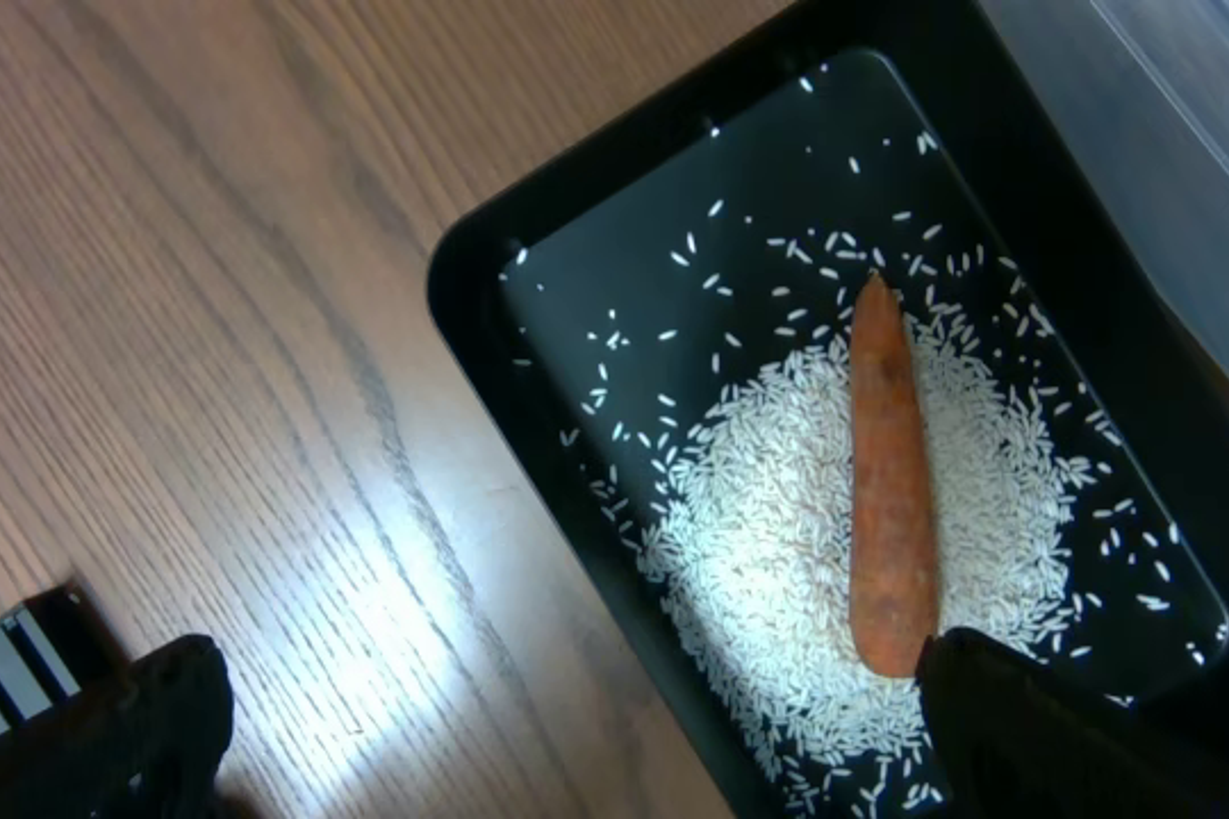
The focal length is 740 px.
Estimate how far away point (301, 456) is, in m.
0.278
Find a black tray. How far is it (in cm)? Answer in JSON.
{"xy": [1027, 212], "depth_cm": 23.8}
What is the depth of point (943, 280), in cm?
25.1
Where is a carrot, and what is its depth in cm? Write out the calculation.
Location: (895, 544)
Opposite edges: (894, 294), (894, 676)
Size in pixels = 676 − 294 = 382 px
Physical size ≈ 12.4 cm
Depth = focal length × physical size ÷ size in pixels = 740 × 12.4 ÷ 382 = 24.0 cm
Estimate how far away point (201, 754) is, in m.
0.091
